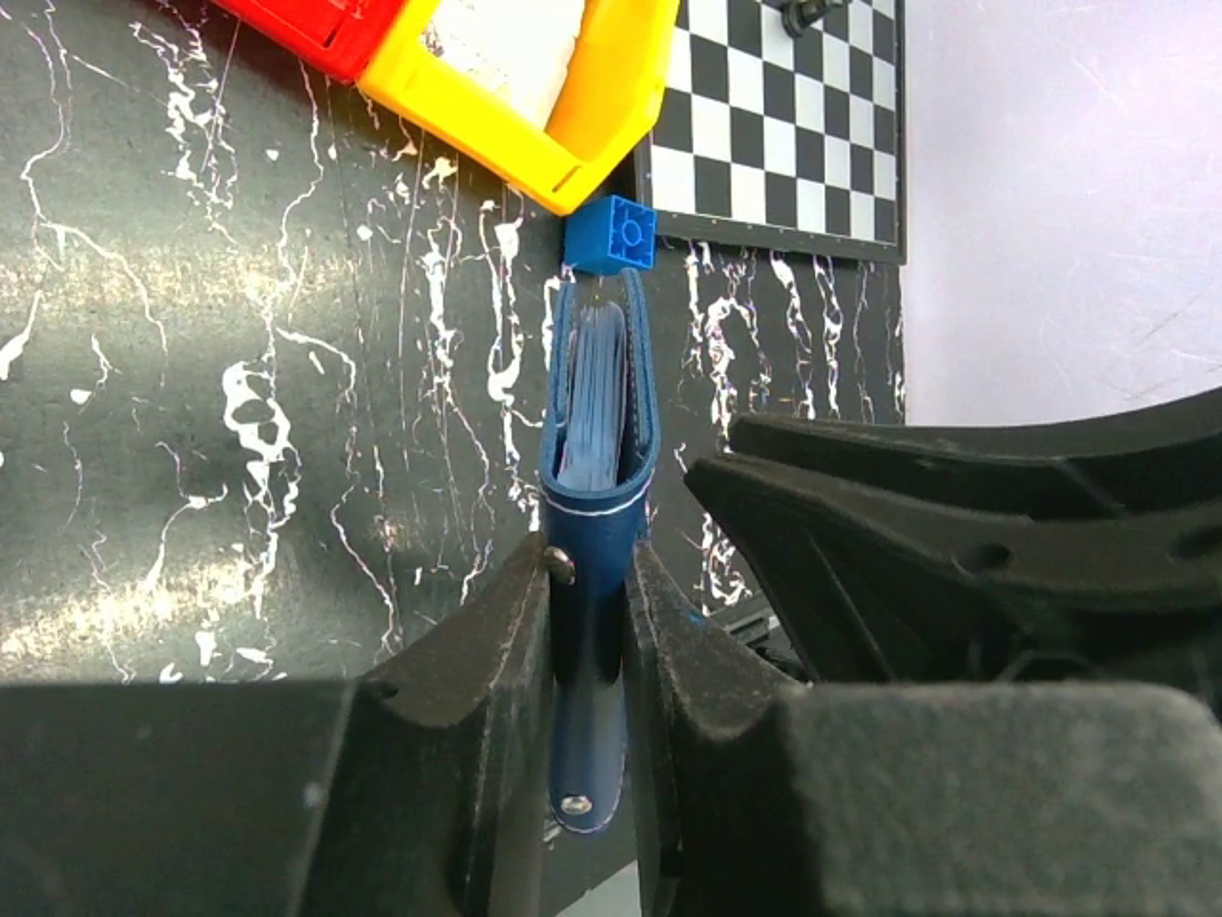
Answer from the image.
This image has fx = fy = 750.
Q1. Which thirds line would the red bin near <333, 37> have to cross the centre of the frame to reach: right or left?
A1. right

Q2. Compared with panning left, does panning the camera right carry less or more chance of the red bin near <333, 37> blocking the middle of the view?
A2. less

